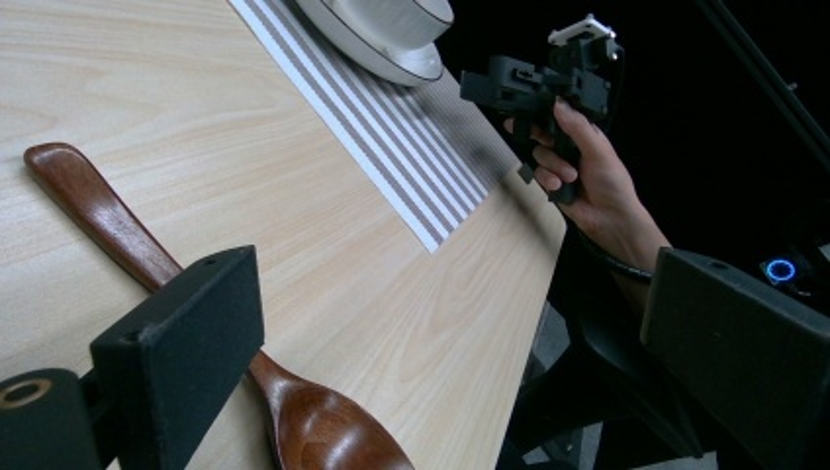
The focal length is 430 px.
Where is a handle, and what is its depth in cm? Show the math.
Location: (71, 181)
Endpoints: (83, 230), (118, 197)
Size in pixels = sqrt((118 - 83)^2 + (230 - 197)^2) = 48 px
True size: about 1.6 cm
Distance from the camera = focal length * true size / size in pixels = 430 * 1.6 / 48 = 14.3 cm
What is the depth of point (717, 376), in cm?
8.1
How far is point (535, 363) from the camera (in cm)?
156.0
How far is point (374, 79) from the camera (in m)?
0.369
